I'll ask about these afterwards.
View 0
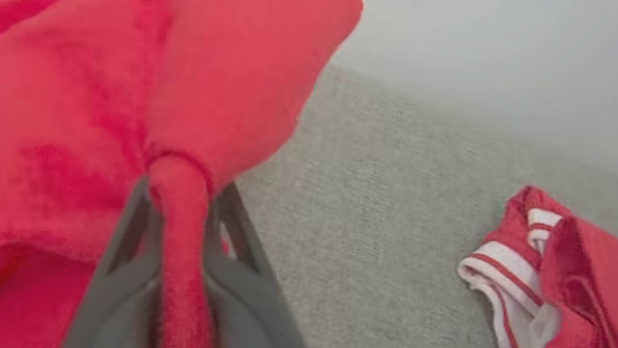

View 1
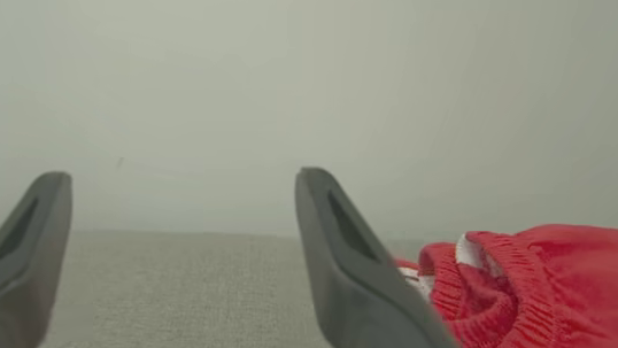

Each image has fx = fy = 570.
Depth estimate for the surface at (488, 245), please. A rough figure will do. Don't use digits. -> two hundred ninety-seven millimetres
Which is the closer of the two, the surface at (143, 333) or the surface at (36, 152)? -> the surface at (143, 333)
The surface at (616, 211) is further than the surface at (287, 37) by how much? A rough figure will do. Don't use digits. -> ninety-four millimetres
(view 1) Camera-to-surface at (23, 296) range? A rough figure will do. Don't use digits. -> seventy-seven millimetres
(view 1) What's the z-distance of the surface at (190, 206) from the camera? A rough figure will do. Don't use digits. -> five hundred eighty-six millimetres
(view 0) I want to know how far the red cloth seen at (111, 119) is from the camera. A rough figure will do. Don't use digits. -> one hundred thirty-four millimetres
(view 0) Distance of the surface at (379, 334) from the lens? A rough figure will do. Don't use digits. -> two hundred three millimetres
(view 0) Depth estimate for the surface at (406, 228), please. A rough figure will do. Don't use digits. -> two hundred forty-four millimetres
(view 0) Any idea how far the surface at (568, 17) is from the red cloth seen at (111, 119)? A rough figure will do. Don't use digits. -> three hundred eighty-two millimetres
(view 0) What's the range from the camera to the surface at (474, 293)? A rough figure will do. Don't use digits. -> two hundred thirty-one millimetres
